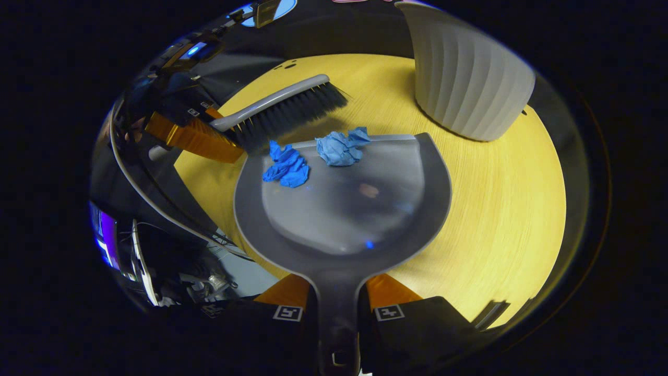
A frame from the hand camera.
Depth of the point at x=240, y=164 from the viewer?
Looks like 24.5 centimeters.
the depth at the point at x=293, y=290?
About 8.8 centimeters.
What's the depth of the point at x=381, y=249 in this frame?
The point at x=381, y=249 sits about 12.8 centimeters away.
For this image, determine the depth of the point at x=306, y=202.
It's roughly 15.8 centimeters from the lens.
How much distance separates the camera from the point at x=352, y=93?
Close to 25.6 centimeters.
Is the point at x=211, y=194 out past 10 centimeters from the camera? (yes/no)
Yes
